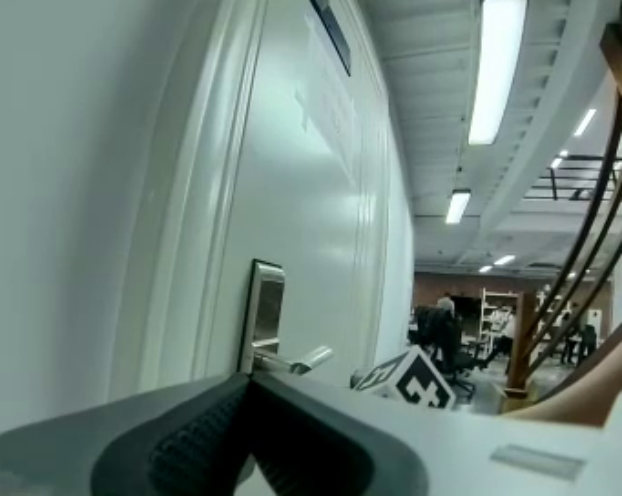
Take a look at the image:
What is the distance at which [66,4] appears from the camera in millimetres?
94

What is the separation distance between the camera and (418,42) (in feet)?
4.444

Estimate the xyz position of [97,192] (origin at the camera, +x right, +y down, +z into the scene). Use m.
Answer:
(-0.138, -0.036, 0.143)

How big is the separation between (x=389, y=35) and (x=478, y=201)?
274.1 cm

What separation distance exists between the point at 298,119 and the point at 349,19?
658 millimetres

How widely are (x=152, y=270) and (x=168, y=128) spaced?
0.370ft

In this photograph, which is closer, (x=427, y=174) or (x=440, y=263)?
(x=427, y=174)

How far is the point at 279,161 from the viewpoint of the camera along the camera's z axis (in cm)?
38.9

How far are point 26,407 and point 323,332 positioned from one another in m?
0.575

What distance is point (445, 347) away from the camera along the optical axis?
10.706ft

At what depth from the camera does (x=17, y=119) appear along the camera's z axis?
0.287ft

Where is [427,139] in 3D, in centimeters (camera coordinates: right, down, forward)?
(104.3, -91.4, 231.7)

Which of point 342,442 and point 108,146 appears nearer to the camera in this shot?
point 342,442

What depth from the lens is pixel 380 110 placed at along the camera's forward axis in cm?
116.2

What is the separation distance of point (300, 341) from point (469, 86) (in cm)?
200.3

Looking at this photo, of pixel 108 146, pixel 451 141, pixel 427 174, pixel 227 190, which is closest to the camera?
pixel 108 146

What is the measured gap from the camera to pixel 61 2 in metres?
0.091

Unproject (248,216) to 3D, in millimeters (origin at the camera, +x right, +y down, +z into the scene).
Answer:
(-74, -38, 324)

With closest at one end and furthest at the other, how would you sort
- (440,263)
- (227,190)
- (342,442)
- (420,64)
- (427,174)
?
(342,442) → (227,190) → (420,64) → (427,174) → (440,263)

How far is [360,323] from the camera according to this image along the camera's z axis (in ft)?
3.072

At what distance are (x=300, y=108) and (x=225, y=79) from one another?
225mm

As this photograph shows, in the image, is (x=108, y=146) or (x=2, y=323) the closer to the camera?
(x=2, y=323)

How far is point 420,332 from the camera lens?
342.4 cm
